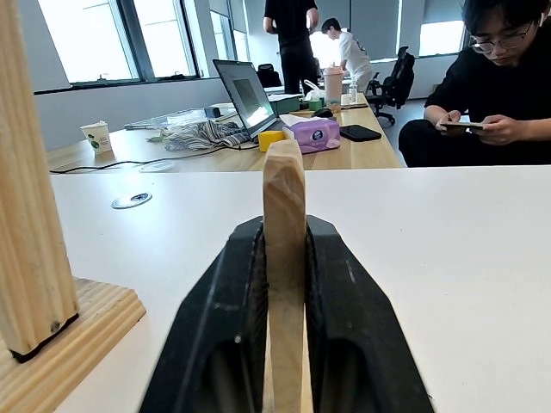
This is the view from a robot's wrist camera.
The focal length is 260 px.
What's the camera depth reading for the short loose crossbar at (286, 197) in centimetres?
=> 7.5 centimetres
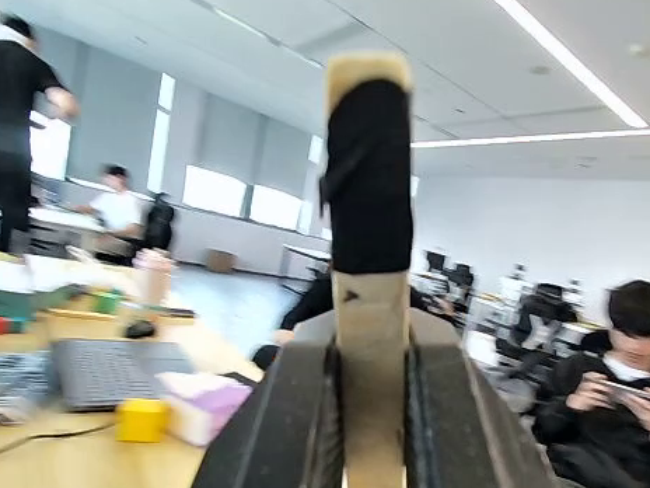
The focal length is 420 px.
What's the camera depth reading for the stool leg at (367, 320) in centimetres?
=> 7.1 centimetres
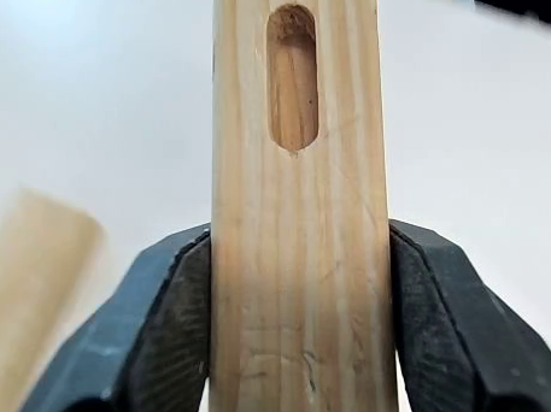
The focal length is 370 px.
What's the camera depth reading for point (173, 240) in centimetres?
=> 8.4 centimetres
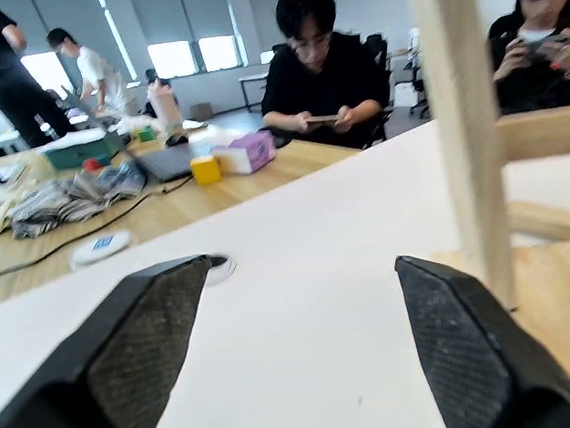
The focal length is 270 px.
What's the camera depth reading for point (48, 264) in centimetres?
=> 43.8 centimetres
